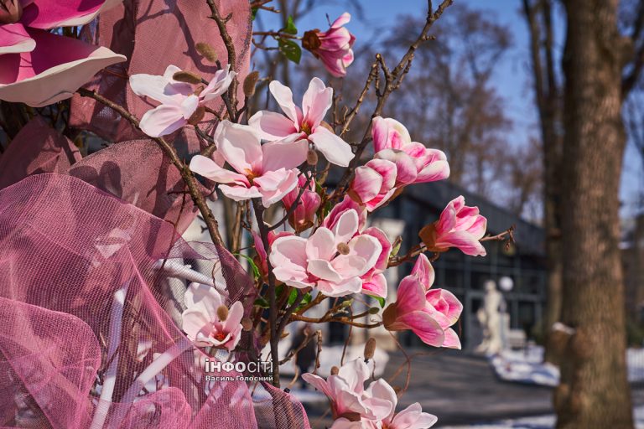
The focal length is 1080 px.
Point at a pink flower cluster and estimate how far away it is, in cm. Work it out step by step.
Pixel: (334, 255)
Edges: (270, 261), (390, 251)
Size in pixels = sqrt((390 - 270)**2 + (261 - 251)**2) = 120 px
Real size ~ 14.0 cm
Depth = focal length * real size / size in pixels = 1080 * 14.0 / 120 = 126.0 cm
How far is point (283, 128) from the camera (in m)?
1.288
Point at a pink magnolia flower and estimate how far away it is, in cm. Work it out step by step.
Pixel: (252, 164)
Edges: (194, 157), (298, 171)
Size in pixels = sqrt((298 - 194)**2 + (171 - 157)**2) = 105 px
Real size ~ 12.1 cm
Depth = focal length * real size / size in pixels = 1080 * 12.1 / 105 = 124.5 cm
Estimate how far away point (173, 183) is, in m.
1.410
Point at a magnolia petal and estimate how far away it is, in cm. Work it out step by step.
Pixel: (215, 171)
Edges: (190, 161), (249, 184)
Size in pixels = sqrt((249 - 190)**2 + (184 - 161)**2) = 63 px
Real size ~ 7.2 cm
Depth = focal length * real size / size in pixels = 1080 * 7.2 / 63 = 123.4 cm
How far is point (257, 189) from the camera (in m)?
1.234
